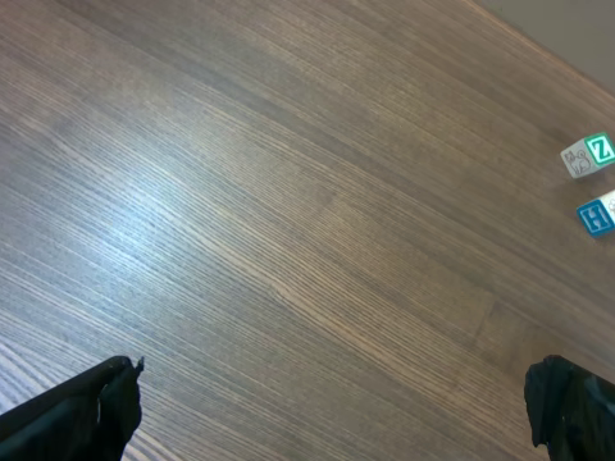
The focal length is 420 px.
From where the picture was taken, the surface at <126, 378> is about 9.5 cm away.
Of the surface at <502, 42> and the surface at <590, 250>, the shallower in depth is the surface at <590, 250>.
Seen from the camera, the surface at <227, 106> lies at a depth of 36.3 cm.
In this photo, of the surface at <121, 398> and the surface at <39, 348>, the one closer to the camera is the surface at <121, 398>.
Relative to the camera, the surface at <149, 33> sits at a depth of 37.3 cm.
